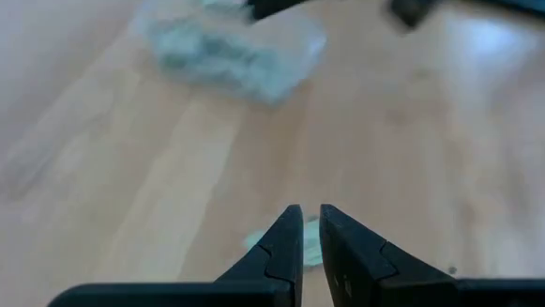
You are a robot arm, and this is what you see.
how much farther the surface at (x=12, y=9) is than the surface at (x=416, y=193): 2.4 inches
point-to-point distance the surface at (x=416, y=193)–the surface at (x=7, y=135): 12.4 inches
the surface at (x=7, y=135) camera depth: 8.8 inches
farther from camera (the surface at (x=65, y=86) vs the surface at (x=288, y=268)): the surface at (x=65, y=86)
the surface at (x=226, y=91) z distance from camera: 11.0 inches
